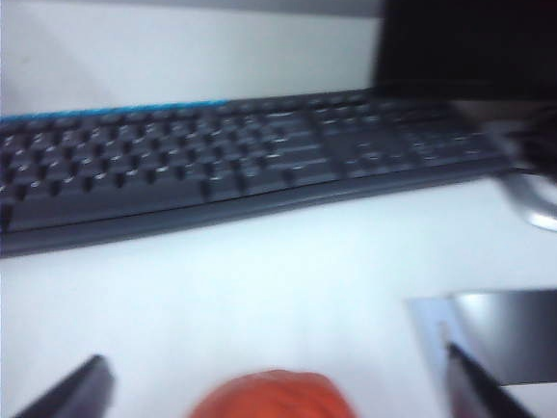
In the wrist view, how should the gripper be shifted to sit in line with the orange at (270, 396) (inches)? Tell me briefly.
0.3 inches to the left and 2.2 inches down should do it.
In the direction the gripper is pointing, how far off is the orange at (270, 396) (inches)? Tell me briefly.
1.2 inches forward.
